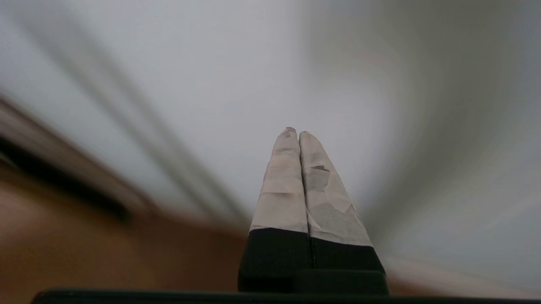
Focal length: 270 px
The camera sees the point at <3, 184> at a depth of 70 centimeters.
